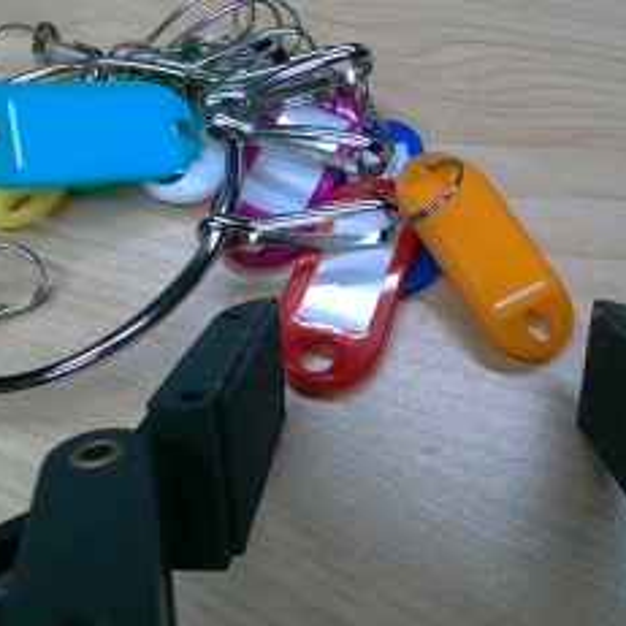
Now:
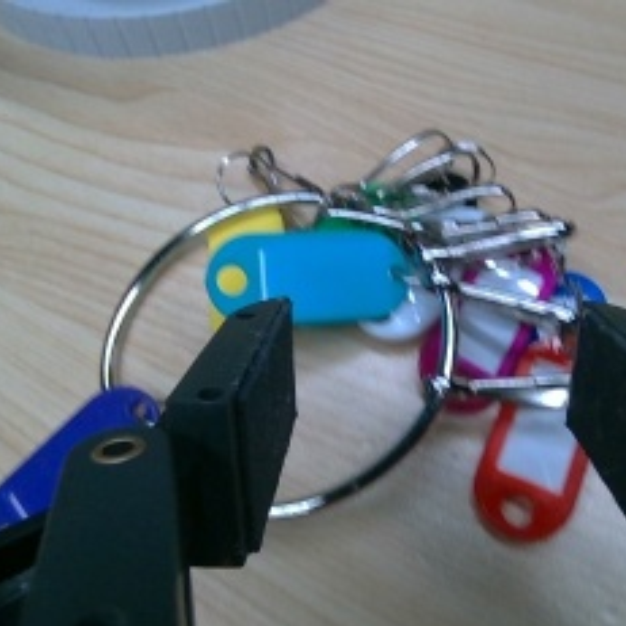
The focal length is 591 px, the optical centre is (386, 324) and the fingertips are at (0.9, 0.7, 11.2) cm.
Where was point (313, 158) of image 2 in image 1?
[110, 38]
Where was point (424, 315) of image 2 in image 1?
[216, 173]
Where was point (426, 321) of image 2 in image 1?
[218, 177]
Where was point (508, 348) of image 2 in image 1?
[309, 194]
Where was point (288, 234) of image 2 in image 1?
[43, 84]
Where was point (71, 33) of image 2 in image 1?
out of view
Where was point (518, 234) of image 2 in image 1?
[310, 69]
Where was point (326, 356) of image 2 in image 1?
[114, 229]
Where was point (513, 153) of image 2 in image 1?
[333, 19]
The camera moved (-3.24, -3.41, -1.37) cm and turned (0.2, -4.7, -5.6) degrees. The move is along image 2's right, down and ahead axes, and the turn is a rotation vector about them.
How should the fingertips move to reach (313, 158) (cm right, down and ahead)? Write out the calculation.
In image 1: (110, 38)
Lens distortion: small
Corrected for the turn = (110, 38) rotated by (-0.2, 4.7, 5.6) degrees = (195, 27)
Shift in y = 27 - 158 = -131 px
Pixels from centre = 27 - 324 = -297 px
Depth = (focal length · move down - pixels from centre · move ahead) / shift = (591 · (-3.41) - (-297) · (-1.37)) / (-131) = (-2015.31 - 406.89) / (-131) = -2422.2 / (-131) = 18.5 cm
Right of the camera = (x - centre x) · depth / focal length = (313 - 386) · 18.5 / 591 = -2.3 cm
Down from the camera = (y - centre y) · depth / focal length = (158 - 324) · 18.5 / 591 = -5.2 cm
From the fingertips = (right, down, depth) - fingertips = (-2.3, -5.2, 18.5) - (0.9, 0.7, 11.2) = (-3.2, -5.9, 7.3) cm
Would the fingertips close on that exact spot? no
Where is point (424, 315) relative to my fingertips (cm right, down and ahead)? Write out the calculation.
In image 1: (216, 173)
Lens distortion: small
Corrected for the turn = (216, 173) rotated by (-0.2, 4.7, 5.6) degrees = (282, 165)
Shift in y = 165 - 315 = -150 px
Pixels from centre = 165 - 324 = -159 px
Depth = (focal length · move down - pixels from centre · move ahead) / shift = (591 · (-3.41) - (-159) · (-1.37)) / (-150) = (-2015.31 - 217.83) / (-150) = -2233.14 / (-150) = 14.9 cm
Right of the camera = (x - centre x) · depth / focal length = (424 - 386) · 14.9 / 591 = 1.0 cm
Down from the camera = (y - centre y) · depth / focal length = (315 - 324) · 14.9 / 591 = -0.2 cm
From the fingertips = (right, down, depth) - fingertips = (1.0, -0.2, 14.9) - (0.9, 0.7, 11.2) = (0.1, -0.9, 3.7) cm
Would the fingertips close on that exact spot? no
